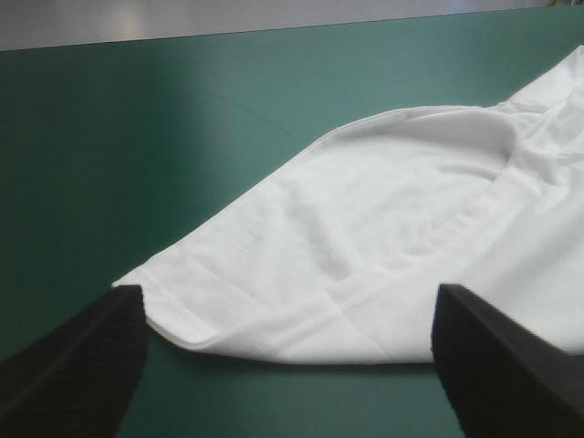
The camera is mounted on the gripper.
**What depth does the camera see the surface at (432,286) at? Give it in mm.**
284 millimeters

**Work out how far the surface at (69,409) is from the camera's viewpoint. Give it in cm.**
8.2 centimeters

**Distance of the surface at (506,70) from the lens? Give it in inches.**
21.4 inches

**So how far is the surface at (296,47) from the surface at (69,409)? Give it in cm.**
57.7 centimeters

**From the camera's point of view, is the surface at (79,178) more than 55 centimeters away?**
No

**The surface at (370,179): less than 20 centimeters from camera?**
No

